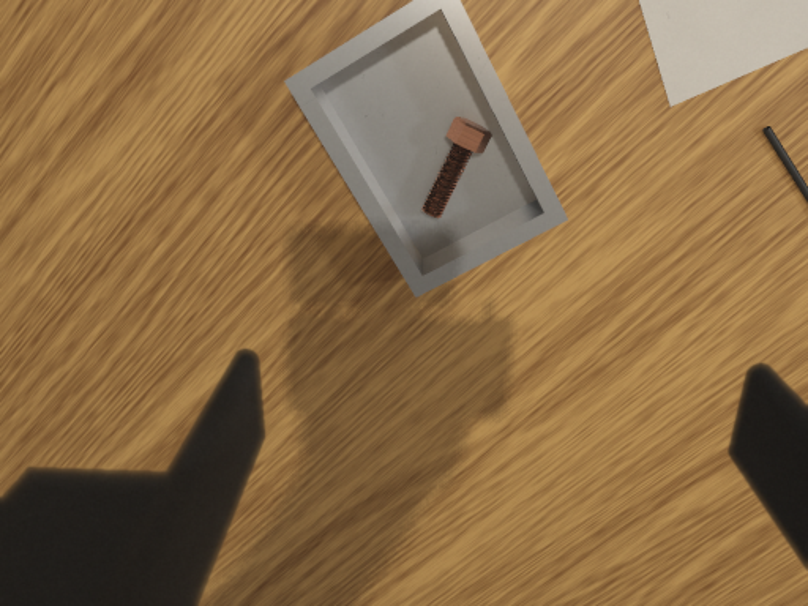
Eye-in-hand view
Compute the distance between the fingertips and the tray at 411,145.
Approx. 226 mm
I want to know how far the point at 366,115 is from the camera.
Approx. 298 mm
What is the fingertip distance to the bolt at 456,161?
Approx. 213 mm
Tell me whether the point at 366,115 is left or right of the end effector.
Left
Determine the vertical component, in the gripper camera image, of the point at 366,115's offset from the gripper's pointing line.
9 mm up
